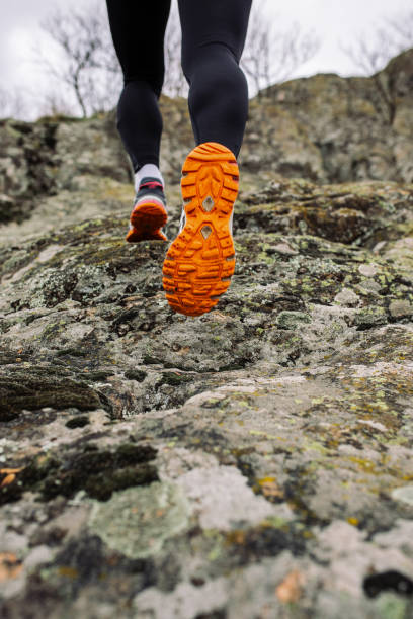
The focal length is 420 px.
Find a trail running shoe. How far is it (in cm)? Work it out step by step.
Location: (203, 231)
Edges: (191, 314), (216, 144)
Span in the image = √((216 − 191)² + (314 − 144)²) = 172 px
Real span ≈ 27.0 cm
Depth = focal length × real span ÷ span in the image = 420 × 27.0 ÷ 172 = 65.9 cm
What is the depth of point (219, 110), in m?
0.692
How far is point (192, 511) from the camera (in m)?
0.348
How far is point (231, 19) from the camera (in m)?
0.705
